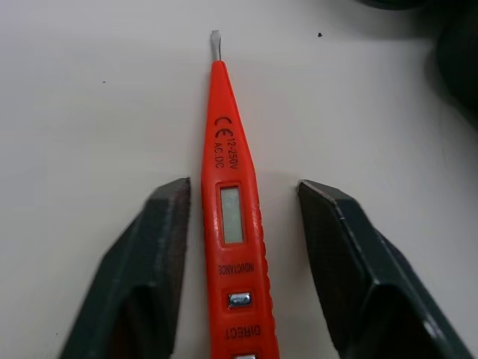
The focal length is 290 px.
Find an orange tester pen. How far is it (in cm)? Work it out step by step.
Pixel: (232, 217)
Edges: (201, 197), (257, 194)
Size in pixels = √((257 - 201)² + (197 - 194)²) = 56 px
True size ≈ 1.8 cm
Distance = focal length × true size / size in pixels = 290 × 1.8 / 56 = 9.3 cm
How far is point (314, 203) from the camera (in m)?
0.09
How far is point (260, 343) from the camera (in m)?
0.08
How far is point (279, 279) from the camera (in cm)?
8.9
